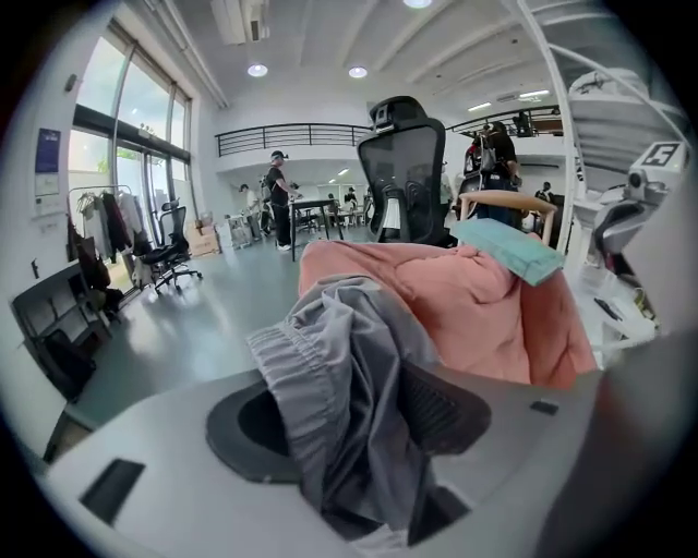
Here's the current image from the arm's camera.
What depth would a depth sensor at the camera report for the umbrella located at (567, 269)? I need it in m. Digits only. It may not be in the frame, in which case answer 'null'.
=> null
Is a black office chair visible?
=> yes
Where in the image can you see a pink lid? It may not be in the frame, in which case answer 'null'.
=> null
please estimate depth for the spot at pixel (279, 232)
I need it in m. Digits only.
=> 2.63
